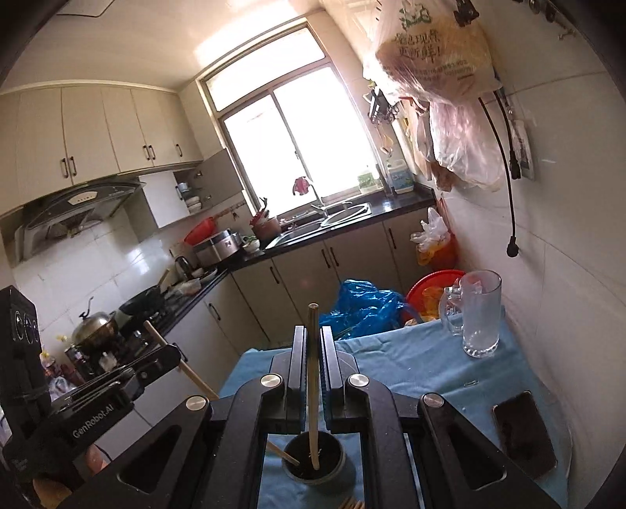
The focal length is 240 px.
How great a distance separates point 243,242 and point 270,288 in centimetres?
54.6

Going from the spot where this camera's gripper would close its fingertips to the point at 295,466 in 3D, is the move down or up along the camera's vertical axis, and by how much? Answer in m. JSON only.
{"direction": "down", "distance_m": 0.224}

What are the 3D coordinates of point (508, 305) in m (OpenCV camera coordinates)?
(0.634, 0.112, 0.563)

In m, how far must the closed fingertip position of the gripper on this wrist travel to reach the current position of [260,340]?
1.790

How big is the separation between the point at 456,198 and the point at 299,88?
1.591 m

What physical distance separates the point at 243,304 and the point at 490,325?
5.335ft

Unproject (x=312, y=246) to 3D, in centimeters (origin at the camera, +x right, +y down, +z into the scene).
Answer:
(2.0, -14.6, 146.8)

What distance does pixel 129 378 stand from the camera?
110 mm

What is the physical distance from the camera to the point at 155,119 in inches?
53.28

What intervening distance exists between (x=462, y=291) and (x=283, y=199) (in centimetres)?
187.0

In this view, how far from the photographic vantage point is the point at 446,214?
1.051 metres

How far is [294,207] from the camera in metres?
2.041

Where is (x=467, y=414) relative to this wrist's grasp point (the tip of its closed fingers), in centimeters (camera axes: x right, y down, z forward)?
(25.4, 19.4, 14.3)

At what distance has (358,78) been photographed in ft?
4.533

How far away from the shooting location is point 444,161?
1.579 ft

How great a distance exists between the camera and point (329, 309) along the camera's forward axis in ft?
5.355

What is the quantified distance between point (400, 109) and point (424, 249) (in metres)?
0.773

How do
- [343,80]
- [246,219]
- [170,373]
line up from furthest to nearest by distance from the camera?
[246,219] → [343,80] → [170,373]

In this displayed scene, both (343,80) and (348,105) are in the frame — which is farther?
(348,105)

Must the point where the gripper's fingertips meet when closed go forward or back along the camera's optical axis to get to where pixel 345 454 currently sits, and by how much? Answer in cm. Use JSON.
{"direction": "forward", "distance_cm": 10.6}

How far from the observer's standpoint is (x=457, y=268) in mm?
1102

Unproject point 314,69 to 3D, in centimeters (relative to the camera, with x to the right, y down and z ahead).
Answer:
(4.7, -166.2, 146.4)

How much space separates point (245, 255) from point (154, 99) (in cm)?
164.1

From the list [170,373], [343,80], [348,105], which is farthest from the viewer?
[348,105]

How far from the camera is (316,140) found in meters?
1.756

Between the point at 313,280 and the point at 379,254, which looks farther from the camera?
the point at 313,280

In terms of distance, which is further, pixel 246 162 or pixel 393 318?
pixel 246 162
